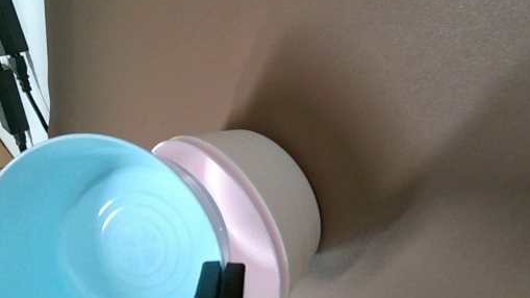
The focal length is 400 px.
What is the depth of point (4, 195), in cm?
17.7
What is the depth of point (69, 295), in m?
0.20
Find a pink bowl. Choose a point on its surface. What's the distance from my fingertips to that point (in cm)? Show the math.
Where the fingertips would meet: at (226, 287), depth ≈ 16.4 cm
Pink bowl: at (242, 232), depth ≈ 23.1 cm
Forward = object depth - fingertip depth = 23.1 - 16.4 = 6.7 cm
Right of the fingertips ≈ 0.5 cm
Down from the fingertips ≈ -0.7 cm
Distance = sqrt(forward^2 + right^2 + down^2) = sqrt(6.7^2 + 0.5^2 + (-0.7)^2) = 6.8 cm
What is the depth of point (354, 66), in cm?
19.5
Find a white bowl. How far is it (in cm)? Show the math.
Location: (287, 190)
Opposite edges: (210, 134), (300, 275)
Size in the image = sqrt((300 - 210)^2 + (275 - 134)^2) = 167 px
Physical size ≈ 9.2 cm
Distance = focal length * physical size / size in the image = 400 * 9.2 / 167 = 22.0 cm
